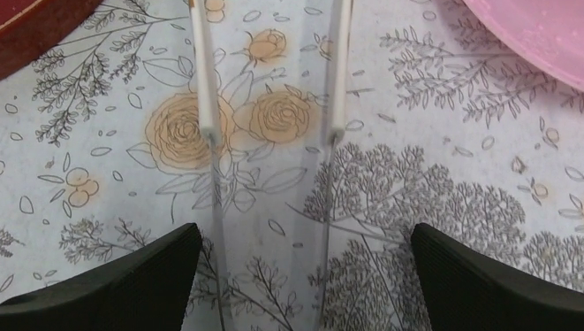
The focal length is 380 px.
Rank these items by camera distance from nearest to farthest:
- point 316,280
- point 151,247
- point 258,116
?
point 151,247 < point 316,280 < point 258,116

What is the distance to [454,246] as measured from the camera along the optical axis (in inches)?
4.43

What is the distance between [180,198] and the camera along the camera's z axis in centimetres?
16.1

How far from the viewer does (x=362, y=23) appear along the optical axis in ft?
0.63

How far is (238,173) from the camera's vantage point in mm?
164

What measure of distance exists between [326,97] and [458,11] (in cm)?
8.6

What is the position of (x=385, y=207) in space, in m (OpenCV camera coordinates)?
(0.039, 0.018, 0.156)

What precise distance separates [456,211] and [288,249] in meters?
0.07

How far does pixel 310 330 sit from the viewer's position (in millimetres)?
140

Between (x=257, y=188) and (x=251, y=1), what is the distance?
0.10 m

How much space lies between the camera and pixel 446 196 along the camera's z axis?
15.6 centimetres

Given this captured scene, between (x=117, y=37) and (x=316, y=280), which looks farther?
(x=117, y=37)

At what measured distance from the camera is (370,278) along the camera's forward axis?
0.14 meters

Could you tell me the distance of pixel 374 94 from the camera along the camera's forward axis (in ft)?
0.58

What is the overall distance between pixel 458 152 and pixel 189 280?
123 millimetres

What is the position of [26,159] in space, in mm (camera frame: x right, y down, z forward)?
(-116, -2, 172)

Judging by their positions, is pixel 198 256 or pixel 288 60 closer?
pixel 198 256

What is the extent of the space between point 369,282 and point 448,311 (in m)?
0.04

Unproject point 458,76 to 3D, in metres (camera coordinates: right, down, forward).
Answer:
(0.079, -0.042, 0.177)

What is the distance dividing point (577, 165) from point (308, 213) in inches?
4.71

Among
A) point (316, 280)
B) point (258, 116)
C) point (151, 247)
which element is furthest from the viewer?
point (258, 116)

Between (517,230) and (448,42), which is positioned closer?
(517,230)

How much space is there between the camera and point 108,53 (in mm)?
191
